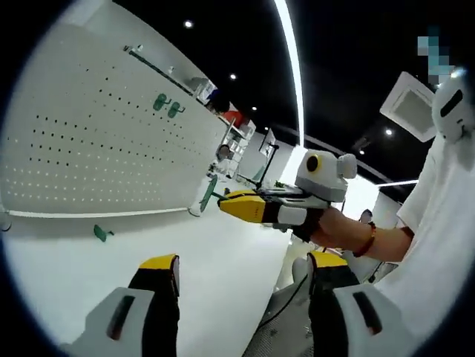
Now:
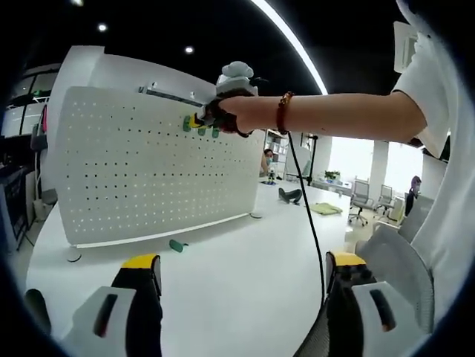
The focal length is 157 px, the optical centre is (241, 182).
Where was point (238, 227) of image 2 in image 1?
[175, 221]
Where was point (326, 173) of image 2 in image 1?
[276, 183]
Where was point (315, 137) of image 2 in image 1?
[275, 147]
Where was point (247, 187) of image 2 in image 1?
[192, 180]
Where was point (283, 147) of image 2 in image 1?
[240, 147]
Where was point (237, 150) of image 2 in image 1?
[191, 137]
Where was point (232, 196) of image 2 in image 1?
[176, 187]
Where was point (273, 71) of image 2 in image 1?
[258, 72]
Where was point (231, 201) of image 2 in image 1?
[174, 192]
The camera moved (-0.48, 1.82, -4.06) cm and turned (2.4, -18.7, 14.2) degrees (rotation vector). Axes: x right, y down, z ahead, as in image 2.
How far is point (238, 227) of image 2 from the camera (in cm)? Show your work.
Same point in image 1: (175, 221)
Lens distortion: too large to triangulate
Depth ≈ 55.1 cm
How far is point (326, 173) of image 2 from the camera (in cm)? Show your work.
Same point in image 1: (276, 183)
Lens distortion: too large to triangulate
Depth ≈ 372.8 cm
